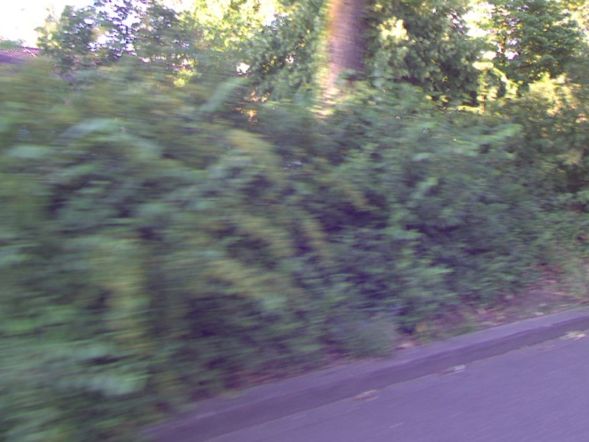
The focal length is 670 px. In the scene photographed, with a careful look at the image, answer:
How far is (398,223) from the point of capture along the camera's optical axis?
16.9 ft

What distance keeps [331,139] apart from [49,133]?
3.14 metres

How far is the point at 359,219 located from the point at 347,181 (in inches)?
13.1

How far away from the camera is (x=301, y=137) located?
557 centimetres

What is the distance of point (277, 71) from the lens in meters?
5.09

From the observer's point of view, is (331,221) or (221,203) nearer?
(221,203)

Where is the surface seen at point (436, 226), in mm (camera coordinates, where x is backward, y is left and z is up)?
(-5740, -1174, -29)

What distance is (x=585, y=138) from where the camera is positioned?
9182 millimetres

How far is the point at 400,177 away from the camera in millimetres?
5833

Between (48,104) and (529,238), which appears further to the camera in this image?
(529,238)

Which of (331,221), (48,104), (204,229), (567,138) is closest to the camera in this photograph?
(48,104)

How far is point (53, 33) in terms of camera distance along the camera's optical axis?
25.4 m

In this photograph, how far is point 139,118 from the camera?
16.3ft

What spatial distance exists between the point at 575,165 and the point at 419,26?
14.2 metres

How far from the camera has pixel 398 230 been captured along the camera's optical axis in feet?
18.9

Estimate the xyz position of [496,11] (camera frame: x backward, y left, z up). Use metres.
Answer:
(-29.87, -8.98, 8.99)

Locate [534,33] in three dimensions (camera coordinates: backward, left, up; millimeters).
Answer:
(-29865, -10594, 8013)

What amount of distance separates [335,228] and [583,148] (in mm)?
5396

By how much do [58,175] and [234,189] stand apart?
1.23 metres

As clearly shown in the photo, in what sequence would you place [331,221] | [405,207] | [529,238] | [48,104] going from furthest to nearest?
[529,238] > [405,207] > [331,221] > [48,104]

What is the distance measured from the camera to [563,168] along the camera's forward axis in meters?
8.84

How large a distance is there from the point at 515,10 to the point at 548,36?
183cm

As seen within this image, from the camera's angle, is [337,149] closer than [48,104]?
No
